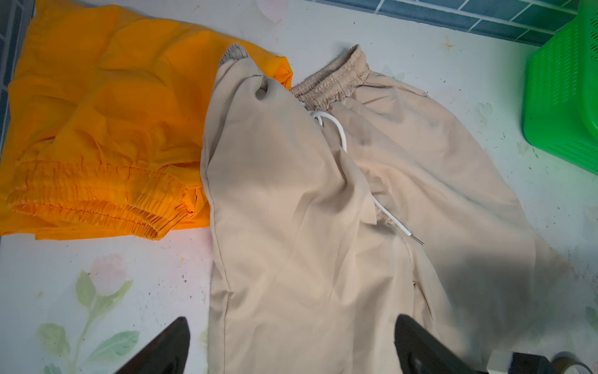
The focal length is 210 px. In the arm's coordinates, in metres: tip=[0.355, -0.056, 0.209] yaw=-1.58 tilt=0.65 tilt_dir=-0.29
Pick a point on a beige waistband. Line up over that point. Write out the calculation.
Beige waistband: pixel (331, 84)
Going straight down, the gripper lands at: (260, 267)
Offset right in the image ~ 0.109 m
Offset up in the image ~ 0.262 m
Image right, in the arm's axes = (cos(yaw), sin(yaw)) = (cos(-1.58), sin(-1.58)) = (-0.009, -1.000)
Image up, in the arm's axes = (-sin(yaw), cos(yaw)) = (1.000, -0.009)
Move = offset right * image right + offset up * image up = 0.109 * (-0.009, -1.000) + 0.262 * (1.000, -0.009) = (0.261, -0.111) m
Goal = tip + move = (0.355, -0.056) + (0.261, -0.111) = (0.616, -0.167) m
Distance to move = sqrt(0.261**2 + (-0.111)**2) = 0.284 m
Already lined up (within 0.02 m)? 0.284 >= 0.02, so no
